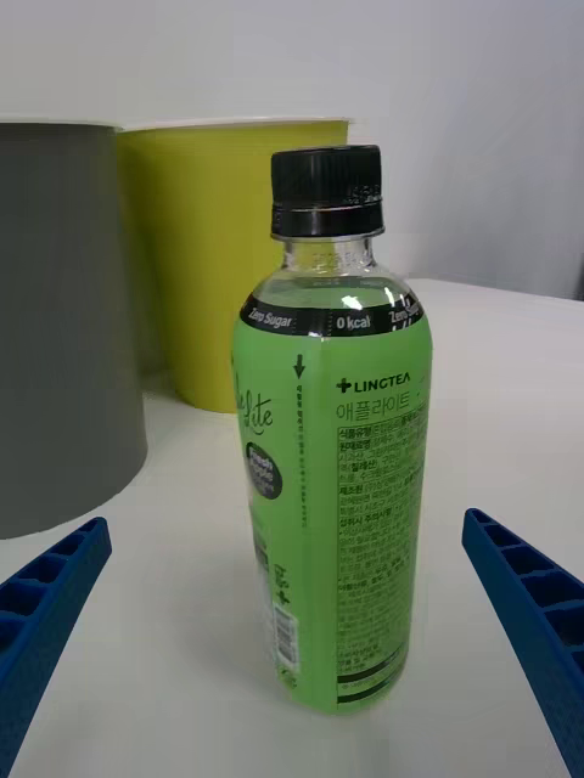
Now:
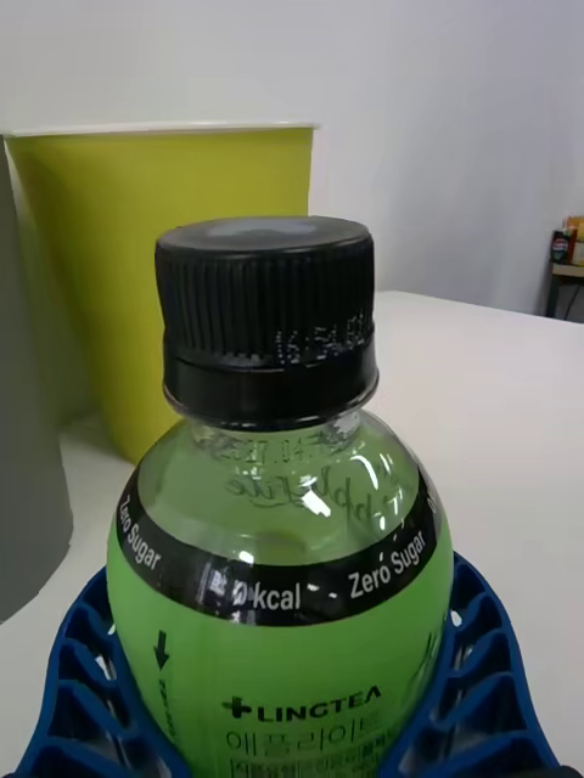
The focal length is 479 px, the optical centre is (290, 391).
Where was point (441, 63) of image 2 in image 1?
[469, 62]
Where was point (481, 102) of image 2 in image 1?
[509, 97]
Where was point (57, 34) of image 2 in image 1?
[141, 55]
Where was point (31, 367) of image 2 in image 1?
[130, 308]
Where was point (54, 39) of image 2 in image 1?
[139, 59]
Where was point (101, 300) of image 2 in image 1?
[179, 263]
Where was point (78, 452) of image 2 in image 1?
[151, 399]
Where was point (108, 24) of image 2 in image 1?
[180, 44]
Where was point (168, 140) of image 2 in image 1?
[236, 130]
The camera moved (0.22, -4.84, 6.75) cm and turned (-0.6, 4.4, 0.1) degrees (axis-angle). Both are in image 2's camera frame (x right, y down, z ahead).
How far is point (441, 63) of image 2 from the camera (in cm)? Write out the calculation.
In image 1: (469, 62)
Lens distortion: small
Without the rotation = (469, 62) rotated by (0.6, -4.4, -0.1) degrees = (429, 63)
Disparity in x = 429 - 441 = -12 px
Pixels from centre = 429 - 290 = 139 px
Depth = (focal length · move right - pixels from centre · move ahead) / disparity = (479 · 0.22 - 139 · 6.75) / (-12) = (105.38 - 938.25) / (-12) = -832.87 / (-12) = 69.4 cm
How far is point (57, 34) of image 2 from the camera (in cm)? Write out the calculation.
In image 1: (141, 55)
Lens distortion: small
Without the rotation = (141, 55) rotated by (0.6, -4.4, -0.1) degrees = (98, 38)
Disparity in x = 98 - 57 = 41 px
Pixels from centre = 98 - 290 = -192 px
Depth = (focal length · move right - pixels from centre · move ahead) / disparity = (479 · 0.22 - (-192) · 6.75) / 41 = (105.38 - (-1296)) / 41 = 1401.38 / 41 = 34.2 cm
